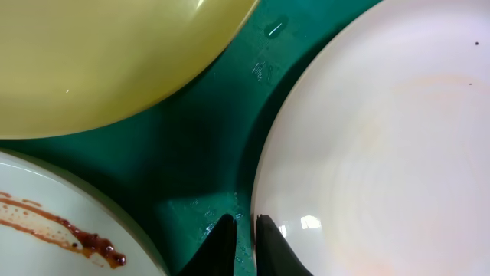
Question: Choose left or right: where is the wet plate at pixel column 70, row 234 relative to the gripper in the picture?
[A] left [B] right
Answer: A

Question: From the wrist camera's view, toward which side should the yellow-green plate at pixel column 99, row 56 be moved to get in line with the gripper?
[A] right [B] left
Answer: A

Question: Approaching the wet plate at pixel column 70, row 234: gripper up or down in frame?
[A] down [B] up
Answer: A

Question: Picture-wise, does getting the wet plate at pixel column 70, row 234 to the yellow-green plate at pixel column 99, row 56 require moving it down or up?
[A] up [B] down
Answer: A

